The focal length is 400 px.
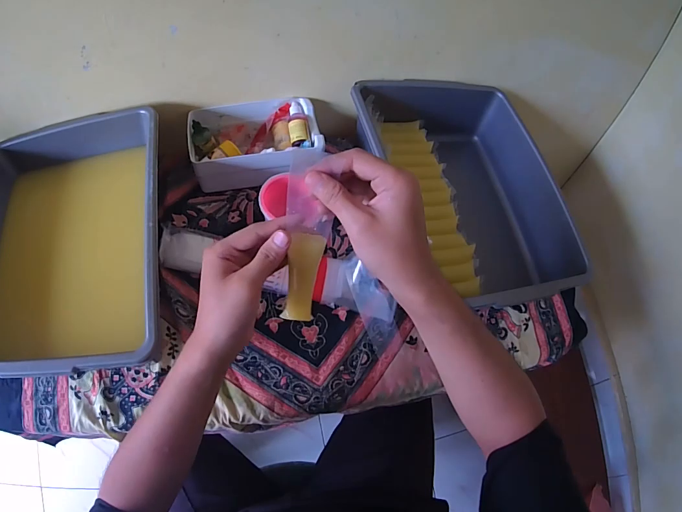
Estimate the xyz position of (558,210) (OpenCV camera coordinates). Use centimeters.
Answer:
(36.3, -7.5, 58.3)

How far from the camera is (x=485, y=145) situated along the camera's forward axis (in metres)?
0.721

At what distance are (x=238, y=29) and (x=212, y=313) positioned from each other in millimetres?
393

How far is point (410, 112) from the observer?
65.9 centimetres

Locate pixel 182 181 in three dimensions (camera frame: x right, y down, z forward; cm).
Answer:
(-25.1, -12.3, 59.6)

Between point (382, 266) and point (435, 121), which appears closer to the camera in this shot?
point (382, 266)

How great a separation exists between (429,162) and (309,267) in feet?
1.155

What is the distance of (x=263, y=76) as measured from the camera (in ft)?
1.817

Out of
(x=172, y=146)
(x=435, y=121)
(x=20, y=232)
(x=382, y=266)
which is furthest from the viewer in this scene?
(x=435, y=121)

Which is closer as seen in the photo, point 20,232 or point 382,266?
point 382,266

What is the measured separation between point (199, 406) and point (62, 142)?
464 mm

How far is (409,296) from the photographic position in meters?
0.306

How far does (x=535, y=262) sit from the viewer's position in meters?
0.631

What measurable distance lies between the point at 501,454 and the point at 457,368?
0.407 feet

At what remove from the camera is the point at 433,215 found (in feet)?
1.957

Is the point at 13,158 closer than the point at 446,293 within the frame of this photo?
No

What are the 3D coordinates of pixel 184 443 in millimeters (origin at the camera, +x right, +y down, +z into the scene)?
(-143, 179, 326)

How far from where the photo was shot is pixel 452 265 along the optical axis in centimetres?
56.7

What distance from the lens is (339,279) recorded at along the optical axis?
54.9cm

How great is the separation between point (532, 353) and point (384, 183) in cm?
45.2

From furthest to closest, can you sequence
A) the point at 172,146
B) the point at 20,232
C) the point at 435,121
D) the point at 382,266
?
the point at 435,121 → the point at 172,146 → the point at 20,232 → the point at 382,266

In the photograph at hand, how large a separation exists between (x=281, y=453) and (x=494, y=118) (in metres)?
0.990

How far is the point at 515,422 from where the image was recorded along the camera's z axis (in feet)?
1.120
